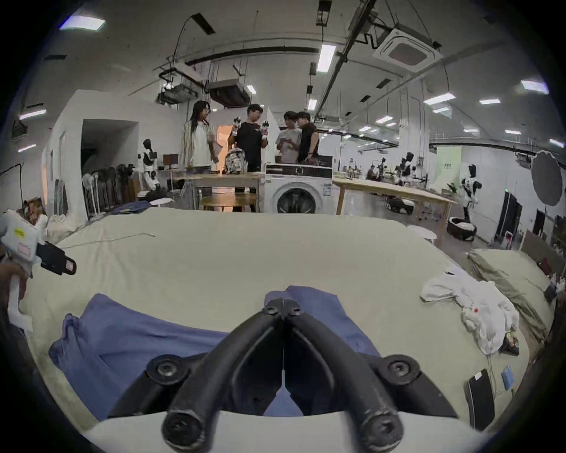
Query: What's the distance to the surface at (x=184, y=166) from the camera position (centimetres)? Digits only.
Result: 172.0
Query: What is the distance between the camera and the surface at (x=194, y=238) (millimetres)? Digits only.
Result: 600
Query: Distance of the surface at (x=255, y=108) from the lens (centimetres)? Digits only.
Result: 185.0
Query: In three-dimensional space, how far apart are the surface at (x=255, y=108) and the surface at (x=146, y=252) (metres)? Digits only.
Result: 2.156
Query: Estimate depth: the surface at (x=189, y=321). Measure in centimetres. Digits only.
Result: 26.8
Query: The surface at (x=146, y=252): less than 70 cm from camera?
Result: yes
